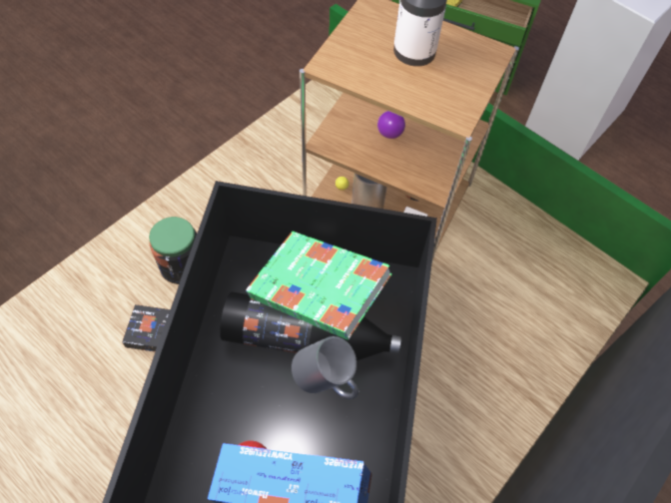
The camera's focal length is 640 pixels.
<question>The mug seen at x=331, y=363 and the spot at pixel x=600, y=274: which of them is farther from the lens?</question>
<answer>the spot at pixel x=600, y=274</answer>
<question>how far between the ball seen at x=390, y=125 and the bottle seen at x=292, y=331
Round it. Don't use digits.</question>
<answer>forty-one centimetres</answer>
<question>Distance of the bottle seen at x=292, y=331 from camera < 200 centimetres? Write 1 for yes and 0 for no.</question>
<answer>1</answer>
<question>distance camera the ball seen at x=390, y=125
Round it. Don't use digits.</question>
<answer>one hundred fourteen centimetres</answer>
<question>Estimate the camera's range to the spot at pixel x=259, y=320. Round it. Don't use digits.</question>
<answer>one hundred ten centimetres</answer>
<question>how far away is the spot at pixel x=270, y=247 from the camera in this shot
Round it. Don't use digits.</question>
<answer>one hundred twenty-seven centimetres</answer>
